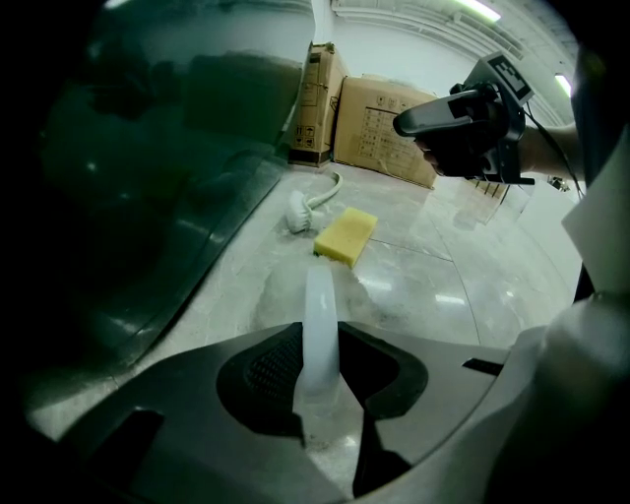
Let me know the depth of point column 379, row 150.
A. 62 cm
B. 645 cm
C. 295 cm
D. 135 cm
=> A
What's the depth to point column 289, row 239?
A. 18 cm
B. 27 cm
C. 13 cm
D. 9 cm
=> B
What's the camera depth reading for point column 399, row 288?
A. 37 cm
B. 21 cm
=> B
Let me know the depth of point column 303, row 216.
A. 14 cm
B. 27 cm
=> B
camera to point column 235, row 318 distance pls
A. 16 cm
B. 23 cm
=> A
